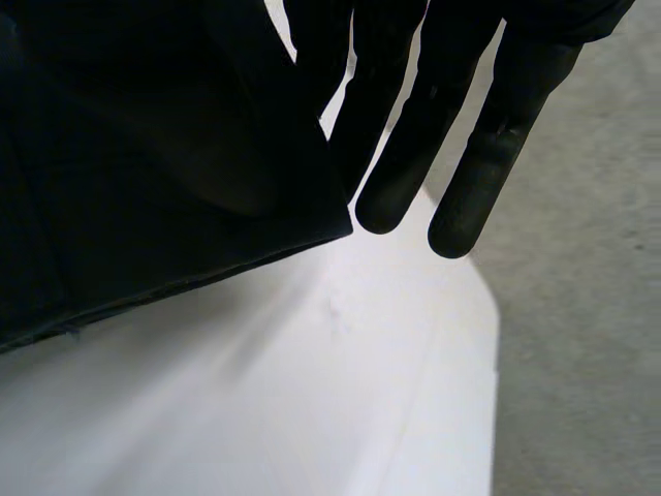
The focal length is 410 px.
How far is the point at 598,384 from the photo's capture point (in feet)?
2.16

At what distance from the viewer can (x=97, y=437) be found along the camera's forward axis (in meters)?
0.16

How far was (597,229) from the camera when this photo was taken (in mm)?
571

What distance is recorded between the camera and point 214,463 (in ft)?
0.64

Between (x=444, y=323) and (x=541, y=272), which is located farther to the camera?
(x=541, y=272)

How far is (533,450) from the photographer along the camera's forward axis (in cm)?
75.5

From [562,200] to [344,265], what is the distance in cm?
39.4

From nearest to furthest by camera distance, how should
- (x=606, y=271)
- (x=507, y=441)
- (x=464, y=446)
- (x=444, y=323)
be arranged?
(x=464, y=446) → (x=444, y=323) → (x=606, y=271) → (x=507, y=441)

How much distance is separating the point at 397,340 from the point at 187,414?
0.712 ft

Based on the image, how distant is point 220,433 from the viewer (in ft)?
0.67

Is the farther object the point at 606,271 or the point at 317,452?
the point at 606,271

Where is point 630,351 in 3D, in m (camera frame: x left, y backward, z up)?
(-0.465, -0.617, -0.164)

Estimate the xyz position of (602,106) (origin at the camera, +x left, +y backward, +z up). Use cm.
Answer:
(-35.1, -51.4, 17.6)

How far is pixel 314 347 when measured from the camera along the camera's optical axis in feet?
0.93

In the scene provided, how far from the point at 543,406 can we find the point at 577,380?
0.267 ft

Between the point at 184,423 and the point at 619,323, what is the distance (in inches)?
25.89

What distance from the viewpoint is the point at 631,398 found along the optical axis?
64.4 cm
